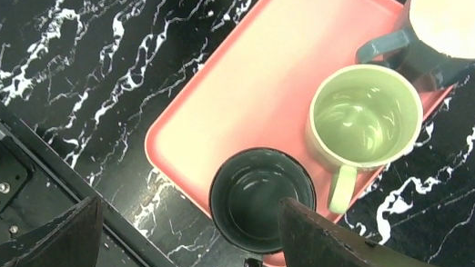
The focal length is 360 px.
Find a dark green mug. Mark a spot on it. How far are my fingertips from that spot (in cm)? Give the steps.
Where the fingertips would meet: at (189, 206), depth: about 14.9 cm
Dark green mug: at (262, 197), depth: about 37.2 cm
Forward = object depth - fingertip depth = 37.2 - 14.9 = 22.3 cm
Right of the fingertips: about 7.3 cm
Down from the fingertips: about 2.0 cm
Total distance = sqrt(forward^2 + right^2 + down^2) = sqrt(22.3^2 + 7.3^2 + 2.0^2) = 23.5 cm
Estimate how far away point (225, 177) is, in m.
0.315
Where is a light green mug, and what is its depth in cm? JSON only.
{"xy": [365, 115], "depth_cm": 36.6}
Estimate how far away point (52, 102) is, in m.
0.463
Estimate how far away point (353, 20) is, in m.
0.394
